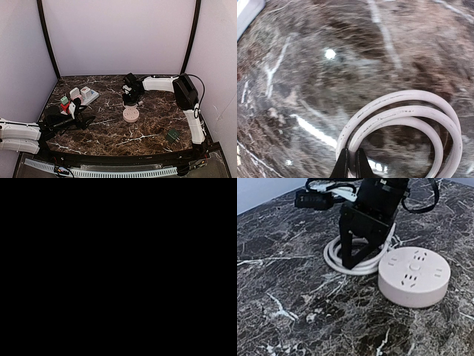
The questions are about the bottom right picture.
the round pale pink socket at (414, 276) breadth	9.2 cm
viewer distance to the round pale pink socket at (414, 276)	31.4 cm
